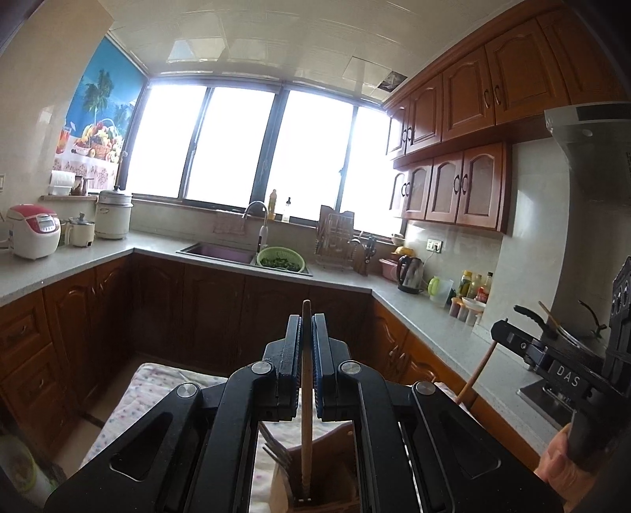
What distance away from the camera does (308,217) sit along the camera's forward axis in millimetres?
2006

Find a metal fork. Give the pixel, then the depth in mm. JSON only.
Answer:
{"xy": [276, 450], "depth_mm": 176}

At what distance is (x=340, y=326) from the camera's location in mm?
1380

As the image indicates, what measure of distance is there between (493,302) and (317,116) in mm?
1932

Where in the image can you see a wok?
[568, 336]

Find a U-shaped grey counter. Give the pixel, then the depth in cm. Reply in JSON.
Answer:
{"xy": [414, 312], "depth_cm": 105.4}

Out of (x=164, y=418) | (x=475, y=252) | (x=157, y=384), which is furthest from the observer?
(x=475, y=252)

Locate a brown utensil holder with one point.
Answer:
[335,485]

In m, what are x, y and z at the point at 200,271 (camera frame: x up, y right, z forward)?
(-0.069, -0.559, 1.241)

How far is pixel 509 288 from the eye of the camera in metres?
0.72

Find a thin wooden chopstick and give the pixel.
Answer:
[306, 395]

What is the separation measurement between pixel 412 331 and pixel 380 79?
174.1cm

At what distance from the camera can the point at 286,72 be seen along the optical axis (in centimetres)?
159.2

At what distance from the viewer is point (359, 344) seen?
1.37 m

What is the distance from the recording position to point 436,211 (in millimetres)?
1263

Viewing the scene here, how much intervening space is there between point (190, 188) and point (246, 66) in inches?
46.41

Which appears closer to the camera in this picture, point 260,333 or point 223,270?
point 223,270

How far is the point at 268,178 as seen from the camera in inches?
75.64

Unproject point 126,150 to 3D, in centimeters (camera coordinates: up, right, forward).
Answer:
(99.6, -162.7, 162.5)

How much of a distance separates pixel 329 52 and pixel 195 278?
66.82 inches

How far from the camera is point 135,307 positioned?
1231 mm

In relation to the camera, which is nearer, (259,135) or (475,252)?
(475,252)

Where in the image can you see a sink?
(221, 252)
